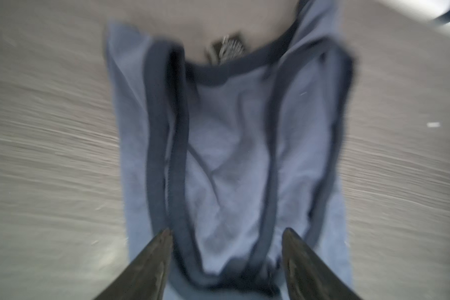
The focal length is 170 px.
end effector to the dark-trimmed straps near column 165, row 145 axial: 7 centimetres
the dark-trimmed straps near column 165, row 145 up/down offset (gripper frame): 2 centimetres up
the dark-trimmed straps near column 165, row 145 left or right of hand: Left
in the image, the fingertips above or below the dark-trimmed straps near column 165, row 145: Below
